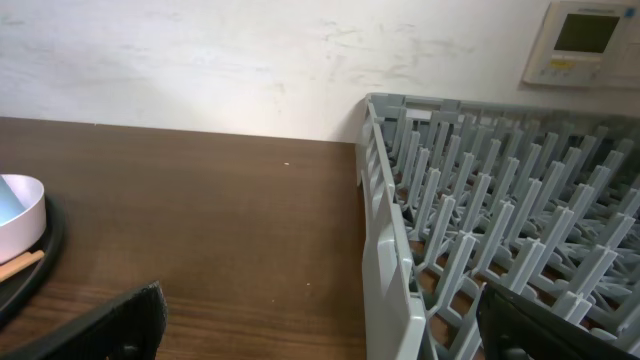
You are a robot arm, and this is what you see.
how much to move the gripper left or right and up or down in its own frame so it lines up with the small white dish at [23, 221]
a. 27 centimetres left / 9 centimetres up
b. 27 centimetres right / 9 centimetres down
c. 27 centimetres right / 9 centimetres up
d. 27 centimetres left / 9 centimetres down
d. 27 centimetres left / 9 centimetres down
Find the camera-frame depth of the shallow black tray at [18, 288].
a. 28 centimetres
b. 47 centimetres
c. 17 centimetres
a. 28 centimetres
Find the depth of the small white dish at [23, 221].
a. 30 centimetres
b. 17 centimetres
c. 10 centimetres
a. 30 centimetres
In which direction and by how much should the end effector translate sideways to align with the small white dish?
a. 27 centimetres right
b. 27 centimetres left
b. 27 centimetres left
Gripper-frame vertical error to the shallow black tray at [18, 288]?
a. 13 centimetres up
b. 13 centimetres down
b. 13 centimetres down
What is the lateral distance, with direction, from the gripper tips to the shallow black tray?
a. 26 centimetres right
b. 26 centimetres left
b. 26 centimetres left
